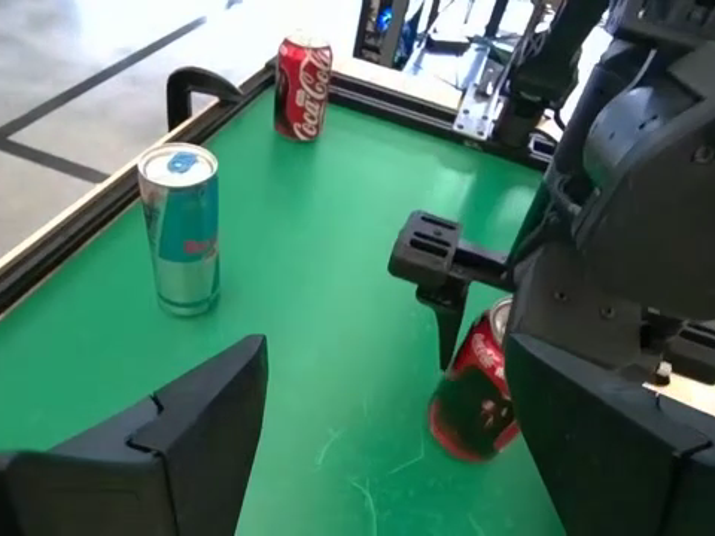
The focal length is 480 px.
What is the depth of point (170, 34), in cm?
293.3
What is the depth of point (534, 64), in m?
0.577
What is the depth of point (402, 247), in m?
0.267
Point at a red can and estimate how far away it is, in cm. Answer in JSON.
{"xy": [303, 75], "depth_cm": 63.3}
